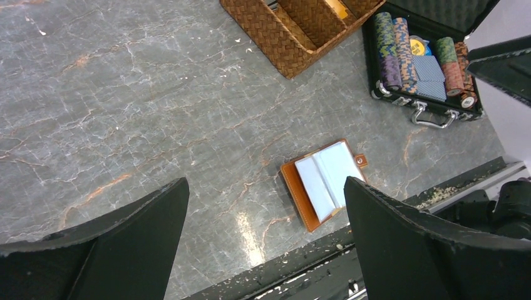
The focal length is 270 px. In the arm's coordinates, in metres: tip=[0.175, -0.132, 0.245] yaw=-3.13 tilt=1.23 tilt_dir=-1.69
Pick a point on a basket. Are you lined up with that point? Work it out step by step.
Basket: pixel (309, 26)
Spot straight below the gripper: (204, 219)
Offset right in the image ≈ 0.161 m
Offset up in the image ≈ 0.349 m
Image right, in the arm's axes = (cos(yaw), sin(yaw)) = (cos(-3.13), sin(-3.13)) = (-1.000, -0.012)
Image up, in the arm's axes = (-sin(yaw), cos(yaw)) = (0.012, -1.000)
Move = offset right × image right + offset up × image up = 0.161 × (-1.000, -0.012) + 0.349 × (0.012, -1.000) = (-0.157, -0.351) m
New position = tip + move = (0.175, -0.132) + (-0.157, -0.351) = (0.018, -0.483) m
Length of the move = √((-0.157)² + (-0.351)²) = 0.385 m
Lined up (within 0.02 m)? 0.385 ≥ 0.02, so no
